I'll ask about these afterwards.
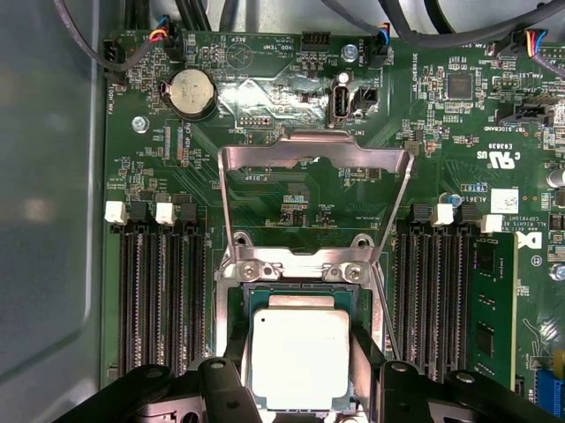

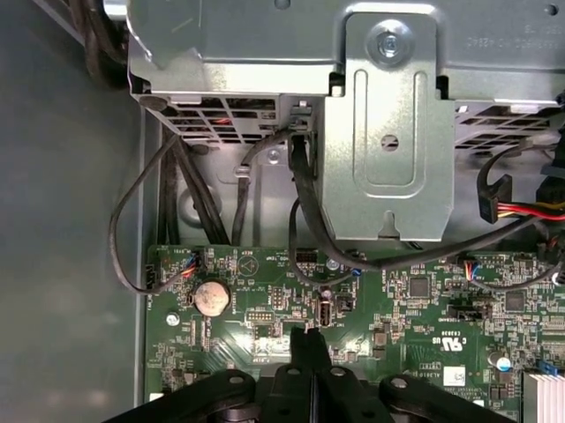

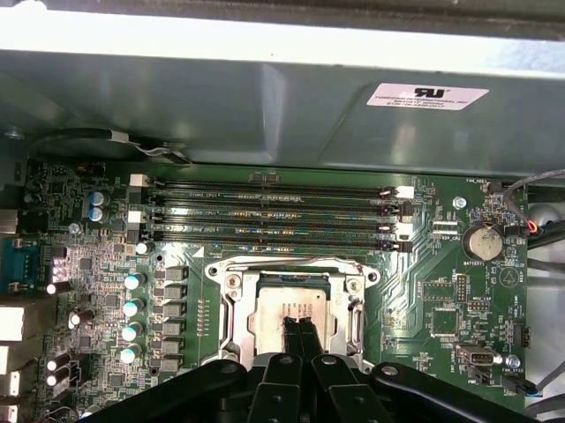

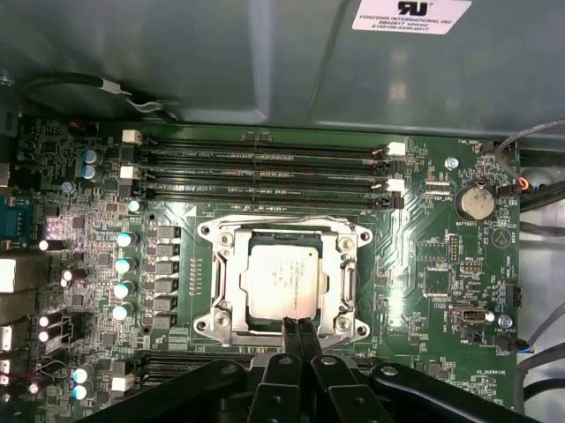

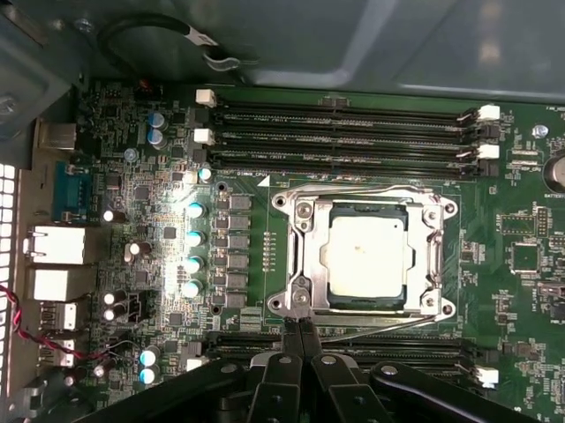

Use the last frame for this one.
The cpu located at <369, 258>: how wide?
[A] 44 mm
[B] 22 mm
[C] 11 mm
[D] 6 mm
A
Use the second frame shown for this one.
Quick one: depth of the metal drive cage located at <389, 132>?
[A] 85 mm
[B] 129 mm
B
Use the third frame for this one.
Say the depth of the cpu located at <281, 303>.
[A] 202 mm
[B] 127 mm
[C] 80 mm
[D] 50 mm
A
